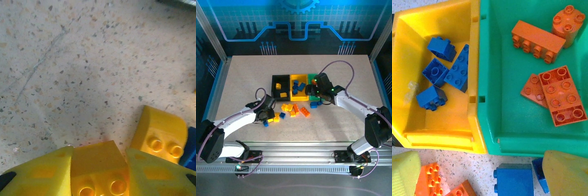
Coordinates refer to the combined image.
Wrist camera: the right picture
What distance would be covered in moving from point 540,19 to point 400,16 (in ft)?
0.595

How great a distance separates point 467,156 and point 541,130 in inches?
4.21

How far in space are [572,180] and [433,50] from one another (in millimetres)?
234

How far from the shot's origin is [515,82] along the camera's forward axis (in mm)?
224

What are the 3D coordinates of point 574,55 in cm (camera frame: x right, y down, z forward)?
(10.9, -5.5, 21.4)

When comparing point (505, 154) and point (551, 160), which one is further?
point (505, 154)

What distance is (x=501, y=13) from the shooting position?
0.198 m

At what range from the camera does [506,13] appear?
198 mm

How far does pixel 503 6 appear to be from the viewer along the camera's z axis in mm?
187

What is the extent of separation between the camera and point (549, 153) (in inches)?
3.45

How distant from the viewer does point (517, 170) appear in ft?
0.577

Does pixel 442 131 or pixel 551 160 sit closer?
pixel 551 160

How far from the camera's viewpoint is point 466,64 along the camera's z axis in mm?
225

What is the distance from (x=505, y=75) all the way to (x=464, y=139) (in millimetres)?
105

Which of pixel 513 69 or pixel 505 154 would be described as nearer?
pixel 505 154

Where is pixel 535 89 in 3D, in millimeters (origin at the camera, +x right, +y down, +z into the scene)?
(58, -11, 207)

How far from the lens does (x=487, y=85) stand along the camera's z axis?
0.153 metres
